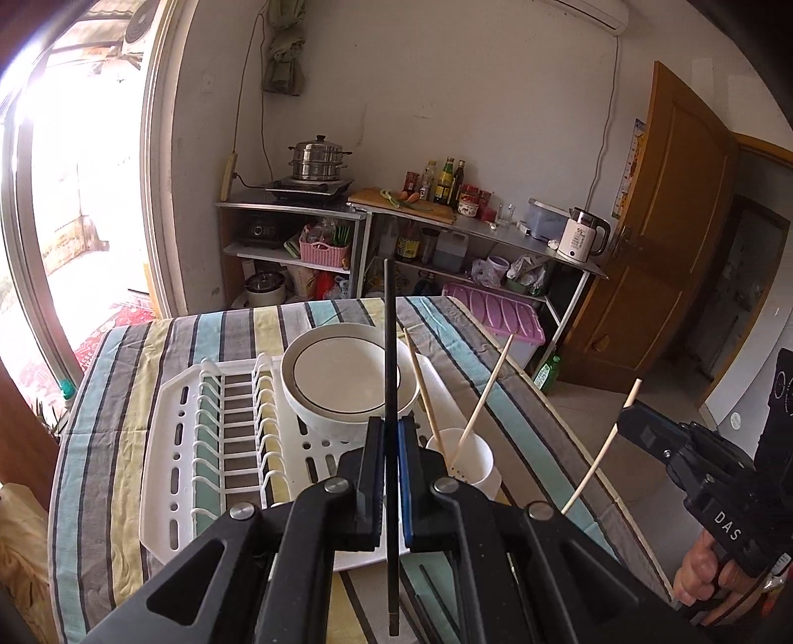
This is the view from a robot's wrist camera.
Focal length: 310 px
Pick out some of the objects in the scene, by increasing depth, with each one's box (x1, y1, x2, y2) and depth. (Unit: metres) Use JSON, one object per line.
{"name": "white cup", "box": [426, 428, 502, 500], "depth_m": 0.288}
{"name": "white dish rack", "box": [140, 354, 466, 571], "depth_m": 0.306}
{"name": "white bowl", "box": [282, 323, 419, 445], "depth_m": 0.338}
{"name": "white electric kettle", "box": [558, 208, 611, 263], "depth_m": 1.067}
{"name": "wooden cutting board", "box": [348, 188, 455, 224], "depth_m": 1.209}
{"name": "pink plastic basket", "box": [300, 241, 351, 268], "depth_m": 1.281}
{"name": "green bottle", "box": [434, 157, 454, 205], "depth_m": 1.375}
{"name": "green bottle", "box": [534, 355, 561, 393], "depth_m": 1.429}
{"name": "pink plastic basket", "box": [443, 282, 545, 346], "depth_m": 1.442}

